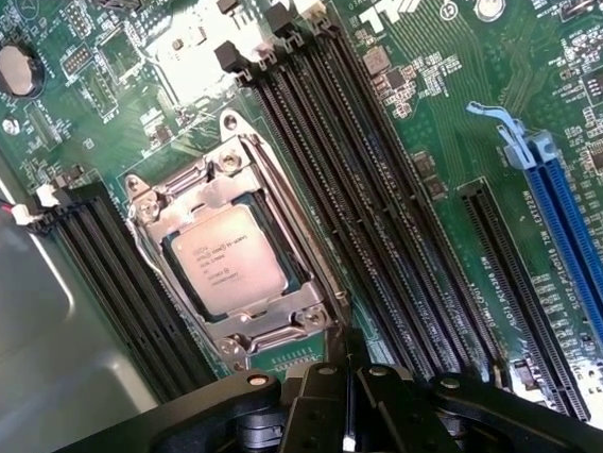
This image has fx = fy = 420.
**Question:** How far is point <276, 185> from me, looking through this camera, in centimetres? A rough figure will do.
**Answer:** 16 cm from the camera.

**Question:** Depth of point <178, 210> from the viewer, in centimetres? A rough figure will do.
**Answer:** It's 17 cm away.

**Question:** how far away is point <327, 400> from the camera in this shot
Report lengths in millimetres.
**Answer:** About 93 mm.

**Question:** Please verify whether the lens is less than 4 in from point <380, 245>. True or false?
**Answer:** false

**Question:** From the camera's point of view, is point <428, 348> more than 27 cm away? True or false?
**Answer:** false

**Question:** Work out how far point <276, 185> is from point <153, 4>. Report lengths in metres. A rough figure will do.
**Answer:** About 0.08 m apart.

